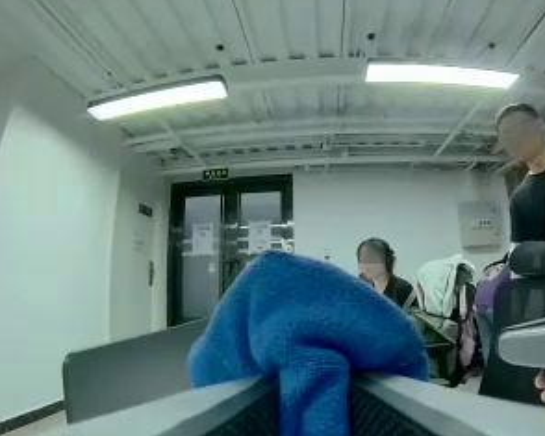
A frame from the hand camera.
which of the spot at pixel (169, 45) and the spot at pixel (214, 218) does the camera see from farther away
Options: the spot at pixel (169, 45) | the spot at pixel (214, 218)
the spot at pixel (214, 218)
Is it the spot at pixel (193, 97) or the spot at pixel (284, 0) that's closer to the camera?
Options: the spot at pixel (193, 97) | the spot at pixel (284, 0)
the spot at pixel (284, 0)
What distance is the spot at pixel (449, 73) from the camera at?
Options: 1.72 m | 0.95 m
1.72 m
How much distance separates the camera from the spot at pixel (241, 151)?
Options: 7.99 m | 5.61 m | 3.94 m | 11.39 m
3.94 m
